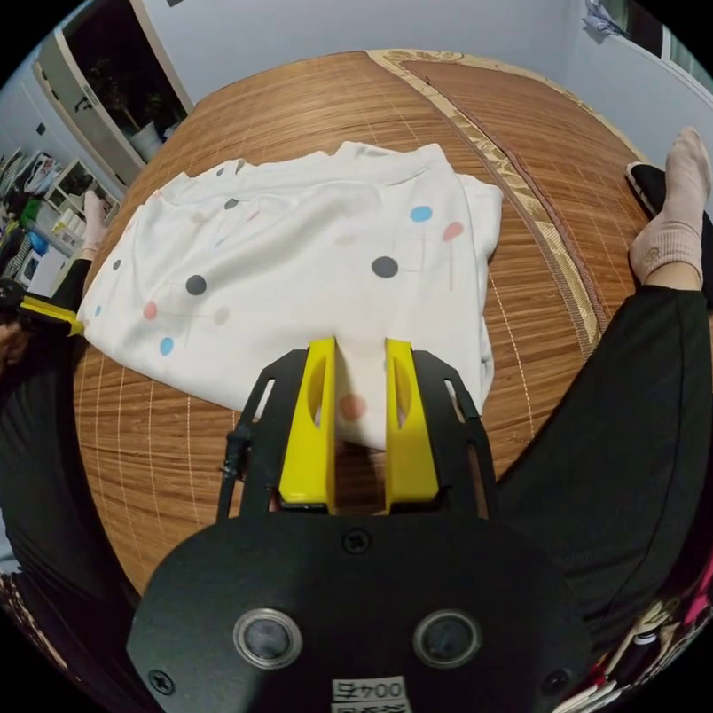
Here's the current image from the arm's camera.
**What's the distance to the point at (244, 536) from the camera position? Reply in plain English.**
About 45 mm from the camera.

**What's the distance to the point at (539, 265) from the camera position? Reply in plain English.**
About 210 mm from the camera.

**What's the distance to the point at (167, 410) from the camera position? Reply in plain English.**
About 212 mm from the camera.

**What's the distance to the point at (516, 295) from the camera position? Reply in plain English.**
About 205 mm from the camera.

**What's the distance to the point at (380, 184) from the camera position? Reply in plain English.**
About 243 mm from the camera.

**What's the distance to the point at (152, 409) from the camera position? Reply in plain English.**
About 216 mm from the camera.

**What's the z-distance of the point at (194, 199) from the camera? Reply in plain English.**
Its depth is about 295 mm.

